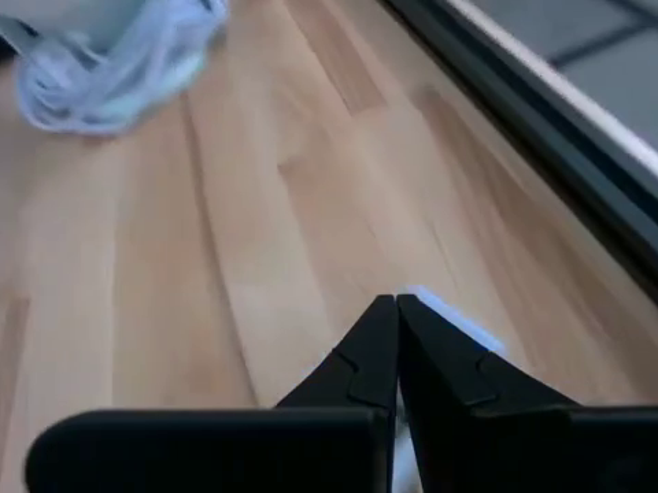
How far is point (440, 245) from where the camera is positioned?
6.67 inches

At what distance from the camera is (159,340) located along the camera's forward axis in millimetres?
185

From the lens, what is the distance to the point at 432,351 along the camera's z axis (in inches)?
2.90

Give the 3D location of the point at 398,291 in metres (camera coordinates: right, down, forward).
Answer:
(0.026, 0.016, 0.164)

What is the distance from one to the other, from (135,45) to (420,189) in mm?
201

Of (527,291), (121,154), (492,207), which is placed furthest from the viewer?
(121,154)

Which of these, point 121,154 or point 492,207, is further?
point 121,154

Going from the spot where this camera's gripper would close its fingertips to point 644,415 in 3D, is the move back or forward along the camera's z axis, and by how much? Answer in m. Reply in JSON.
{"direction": "back", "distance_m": 0.075}

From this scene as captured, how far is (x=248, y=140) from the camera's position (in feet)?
0.80

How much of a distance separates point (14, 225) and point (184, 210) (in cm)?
11.3

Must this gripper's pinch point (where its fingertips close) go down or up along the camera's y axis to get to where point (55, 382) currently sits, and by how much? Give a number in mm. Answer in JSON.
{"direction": "down", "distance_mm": 38}

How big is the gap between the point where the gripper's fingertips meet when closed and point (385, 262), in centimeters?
6.6

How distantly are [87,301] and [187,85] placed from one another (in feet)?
0.53

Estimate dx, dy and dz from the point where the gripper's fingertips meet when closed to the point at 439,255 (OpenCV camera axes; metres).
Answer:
(0.023, -0.014, 0.059)

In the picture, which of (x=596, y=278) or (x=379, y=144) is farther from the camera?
(x=379, y=144)

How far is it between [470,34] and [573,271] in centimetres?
13.6

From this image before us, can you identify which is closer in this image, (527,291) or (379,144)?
(527,291)

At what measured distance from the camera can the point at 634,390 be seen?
12.1 centimetres

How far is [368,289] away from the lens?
168mm

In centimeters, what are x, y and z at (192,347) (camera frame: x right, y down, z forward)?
(-5.3, 3.9, 17.8)

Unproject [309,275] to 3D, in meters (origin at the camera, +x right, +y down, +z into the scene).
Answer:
(-0.008, 0.012, 0.181)

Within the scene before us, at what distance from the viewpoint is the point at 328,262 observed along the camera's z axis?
0.18 m

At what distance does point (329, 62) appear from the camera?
0.877 feet

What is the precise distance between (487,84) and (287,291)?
0.414 feet

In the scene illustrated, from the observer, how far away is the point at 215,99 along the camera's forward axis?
0.28 meters

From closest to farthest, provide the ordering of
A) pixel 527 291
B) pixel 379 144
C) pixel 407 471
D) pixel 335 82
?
1. pixel 407 471
2. pixel 527 291
3. pixel 379 144
4. pixel 335 82

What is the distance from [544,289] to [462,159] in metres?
0.07
